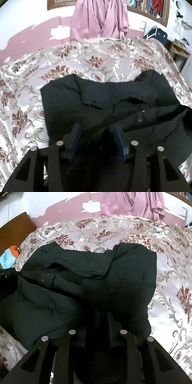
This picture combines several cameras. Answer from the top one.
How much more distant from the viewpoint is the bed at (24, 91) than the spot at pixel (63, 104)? Depth difference is 8.8 centimeters.
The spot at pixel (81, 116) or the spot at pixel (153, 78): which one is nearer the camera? The spot at pixel (81, 116), it seems.
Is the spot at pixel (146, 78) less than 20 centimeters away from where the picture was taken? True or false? False.
